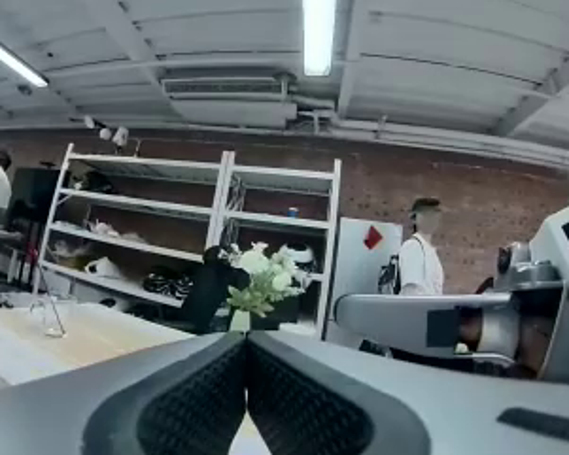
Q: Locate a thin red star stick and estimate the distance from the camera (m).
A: The camera can't see the thin red star stick from here.
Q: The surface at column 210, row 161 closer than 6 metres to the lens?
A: yep
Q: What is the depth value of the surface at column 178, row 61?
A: The depth of the surface at column 178, row 61 is 2.20 metres.
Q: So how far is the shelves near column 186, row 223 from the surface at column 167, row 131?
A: The segment joining the shelves near column 186, row 223 and the surface at column 167, row 131 has a length of 1.26 metres.
